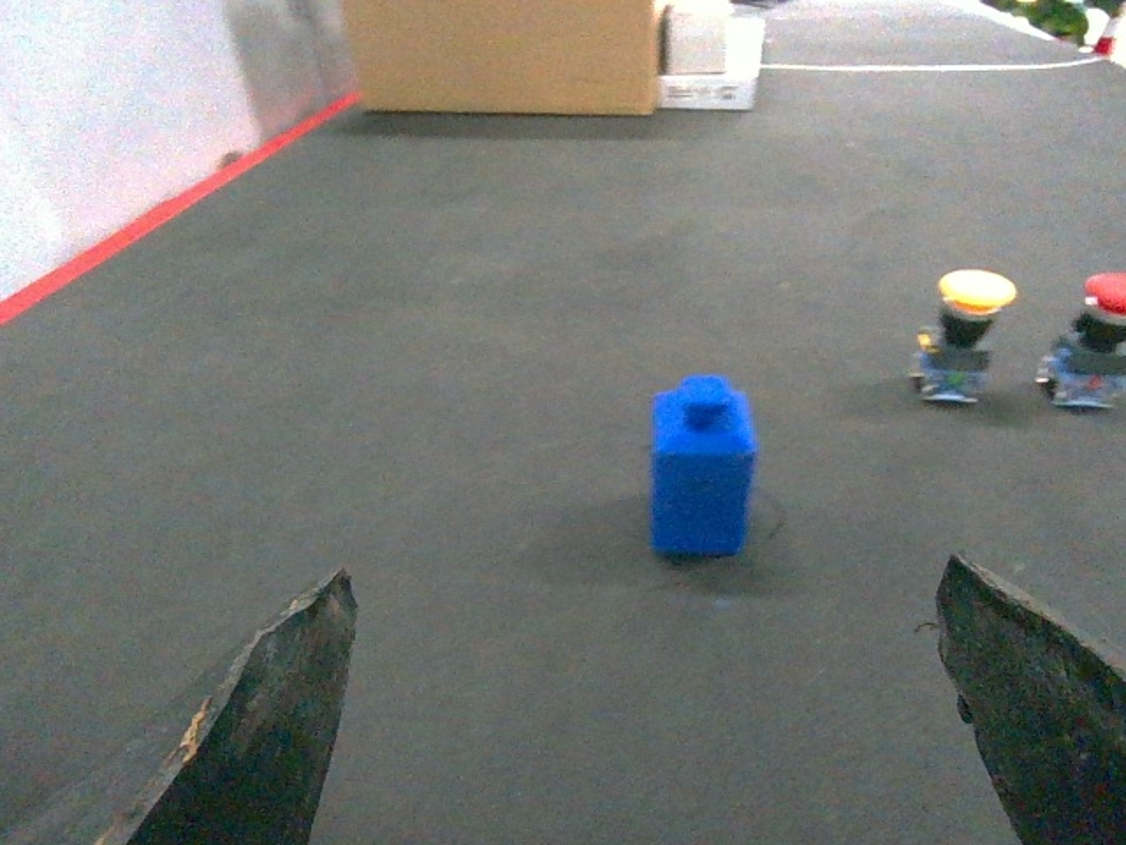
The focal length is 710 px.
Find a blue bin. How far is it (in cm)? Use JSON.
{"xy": [706, 448], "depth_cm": 32.4}
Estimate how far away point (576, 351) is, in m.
0.53
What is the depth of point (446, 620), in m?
0.34
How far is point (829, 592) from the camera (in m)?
0.35
